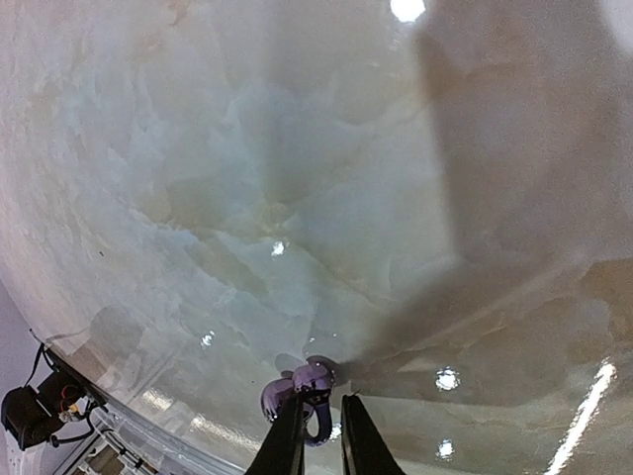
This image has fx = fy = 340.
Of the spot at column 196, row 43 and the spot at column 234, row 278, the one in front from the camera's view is the spot at column 196, row 43.
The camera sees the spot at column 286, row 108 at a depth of 63 mm.
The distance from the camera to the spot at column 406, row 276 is 71 mm.
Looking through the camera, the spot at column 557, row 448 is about 78 mm away.
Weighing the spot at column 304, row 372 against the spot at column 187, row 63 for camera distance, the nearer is the spot at column 187, row 63.
